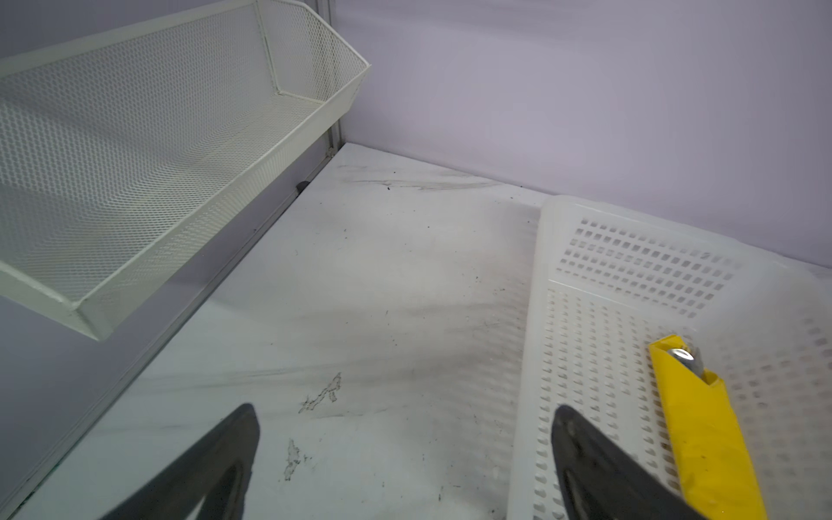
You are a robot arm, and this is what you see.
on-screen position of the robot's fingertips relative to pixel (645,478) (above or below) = above
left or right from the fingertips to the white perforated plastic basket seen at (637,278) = right
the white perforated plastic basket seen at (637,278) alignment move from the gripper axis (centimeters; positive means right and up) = 27.8, -9.2
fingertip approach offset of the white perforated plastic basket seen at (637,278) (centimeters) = 23.7
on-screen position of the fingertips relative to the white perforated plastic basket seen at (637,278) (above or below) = below
